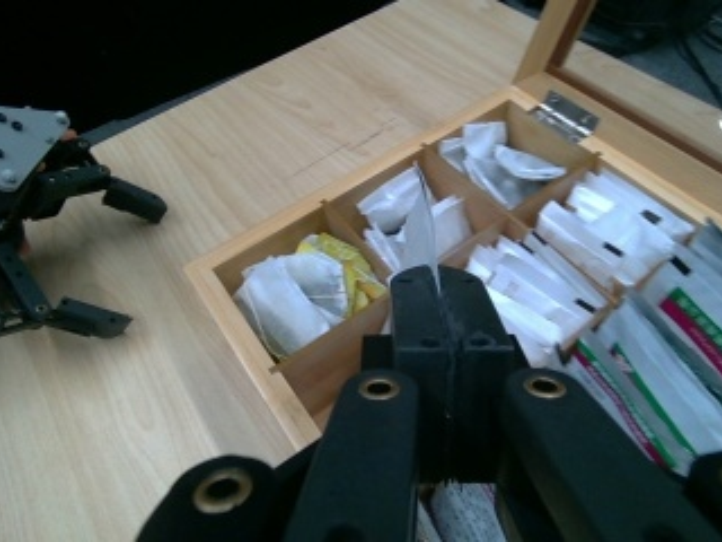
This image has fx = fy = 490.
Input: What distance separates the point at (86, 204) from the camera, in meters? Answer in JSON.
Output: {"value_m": 0.394}
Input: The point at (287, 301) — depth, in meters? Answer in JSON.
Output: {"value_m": 0.237}
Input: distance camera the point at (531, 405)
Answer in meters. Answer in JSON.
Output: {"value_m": 0.065}
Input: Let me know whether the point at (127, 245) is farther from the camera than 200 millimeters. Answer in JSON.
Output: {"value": true}
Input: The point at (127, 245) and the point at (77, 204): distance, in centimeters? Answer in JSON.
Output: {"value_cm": 6.9}
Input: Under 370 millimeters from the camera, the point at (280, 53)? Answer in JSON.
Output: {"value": false}
